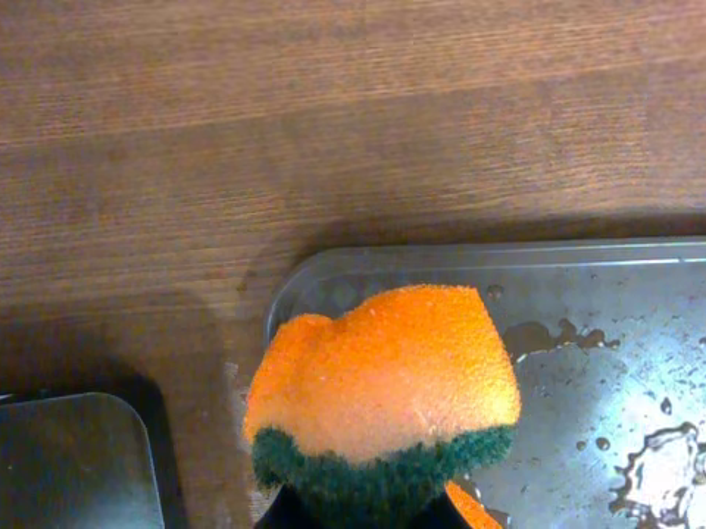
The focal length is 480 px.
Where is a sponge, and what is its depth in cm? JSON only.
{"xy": [384, 403], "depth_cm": 7.2}
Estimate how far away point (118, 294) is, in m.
0.276
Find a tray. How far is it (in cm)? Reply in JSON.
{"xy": [668, 332], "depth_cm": 28.4}
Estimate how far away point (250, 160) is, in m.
0.271
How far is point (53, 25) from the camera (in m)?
0.262
